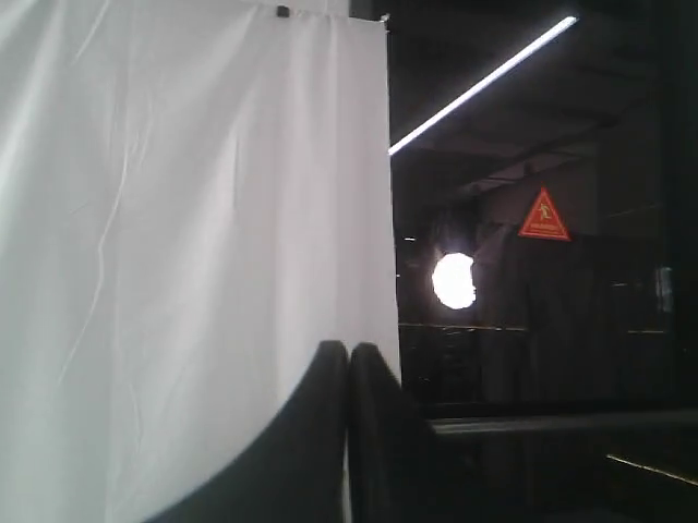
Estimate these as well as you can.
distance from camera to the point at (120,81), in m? 0.546 metres
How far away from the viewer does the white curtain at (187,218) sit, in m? 0.560 metres
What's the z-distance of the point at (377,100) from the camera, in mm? 588 millimetres
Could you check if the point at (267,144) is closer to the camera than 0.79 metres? yes
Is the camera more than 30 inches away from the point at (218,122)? no
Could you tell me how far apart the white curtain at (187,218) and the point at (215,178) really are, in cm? 5.1 centimetres
